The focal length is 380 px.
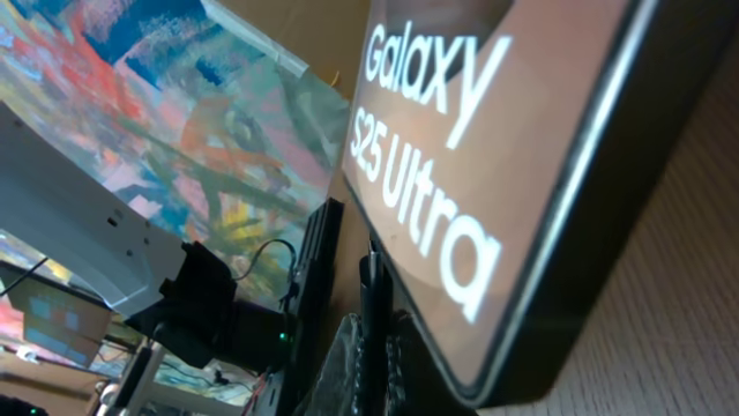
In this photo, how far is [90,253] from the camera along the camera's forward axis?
0.902 ft

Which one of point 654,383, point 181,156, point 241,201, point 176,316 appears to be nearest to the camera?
point 654,383

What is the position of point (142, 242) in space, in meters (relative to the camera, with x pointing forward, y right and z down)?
(0.307, -0.184, 0.030)

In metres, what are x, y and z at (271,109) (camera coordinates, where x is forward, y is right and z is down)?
(0.895, -0.225, -0.232)

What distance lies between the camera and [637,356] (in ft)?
0.50

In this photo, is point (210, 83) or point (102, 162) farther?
point (102, 162)

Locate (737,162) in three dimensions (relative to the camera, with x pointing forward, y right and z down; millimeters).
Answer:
(156, 156, -18)

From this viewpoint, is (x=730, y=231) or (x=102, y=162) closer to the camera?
(x=730, y=231)

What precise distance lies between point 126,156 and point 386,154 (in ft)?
4.07

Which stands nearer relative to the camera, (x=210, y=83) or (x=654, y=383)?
(x=654, y=383)

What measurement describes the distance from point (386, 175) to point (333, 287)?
0.37 metres

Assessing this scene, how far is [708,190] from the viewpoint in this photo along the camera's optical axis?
0.16 meters

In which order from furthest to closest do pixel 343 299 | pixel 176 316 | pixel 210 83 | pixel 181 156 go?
pixel 181 156 → pixel 210 83 → pixel 343 299 → pixel 176 316

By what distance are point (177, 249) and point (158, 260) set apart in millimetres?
21

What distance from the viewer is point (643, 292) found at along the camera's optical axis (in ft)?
0.53

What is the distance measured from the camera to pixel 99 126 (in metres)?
1.01

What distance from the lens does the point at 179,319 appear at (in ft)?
1.06

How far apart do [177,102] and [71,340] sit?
165.5 cm

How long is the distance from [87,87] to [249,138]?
41.2 centimetres

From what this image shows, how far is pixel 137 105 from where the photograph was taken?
0.94 m

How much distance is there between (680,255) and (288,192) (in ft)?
3.33

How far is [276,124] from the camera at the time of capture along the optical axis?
0.93 metres

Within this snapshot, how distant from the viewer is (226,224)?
1.26 metres
